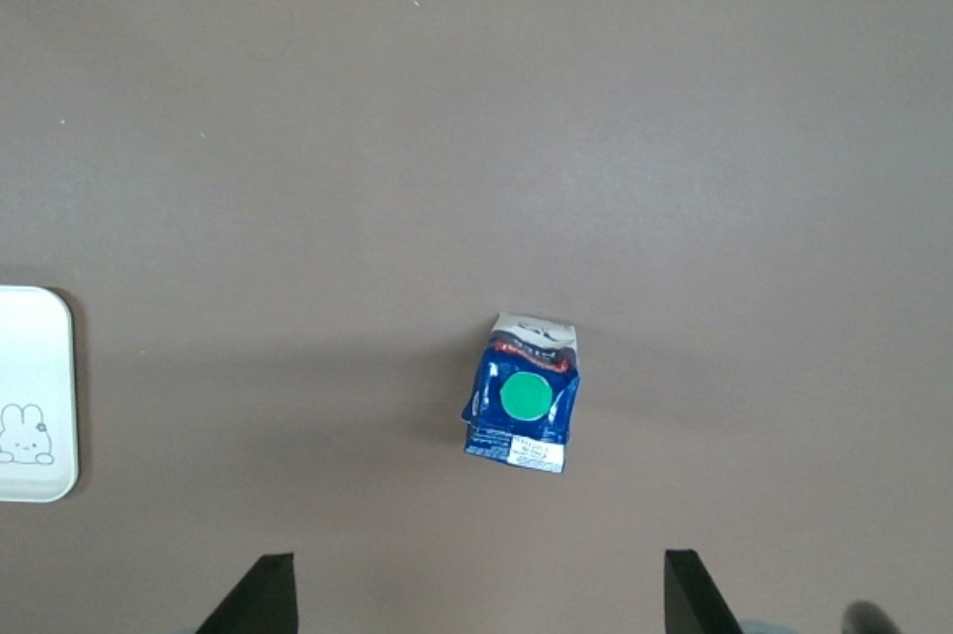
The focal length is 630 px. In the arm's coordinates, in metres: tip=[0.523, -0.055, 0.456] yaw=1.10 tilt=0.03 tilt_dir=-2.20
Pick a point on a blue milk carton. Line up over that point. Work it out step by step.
Blue milk carton: at (515, 413)
Spot straight below the gripper: (514, 380)
Offset right in the image ≈ 0.001 m
Offset up in the image ≈ -0.022 m
Image right, in the arm's axes = (cos(yaw), sin(yaw)) = (cos(1.10), sin(1.10)) = (0.454, 0.891)
Image up, in the arm's axes = (-sin(yaw), cos(yaw)) = (-0.891, 0.454)
Move = offset right × image right + offset up × image up = 0.001 × (0.454, 0.891) + (-0.022) × (-0.891, 0.454) = (0.020, -0.009) m
Goal = tip + move = (0.523, -0.055) + (0.020, -0.009) = (0.543, -0.064) m
Length of the move = √(0.020² + (-0.009)²) = 0.022 m
Already lined up (within 0.02 m)? 0.022 ≥ 0.02, so no
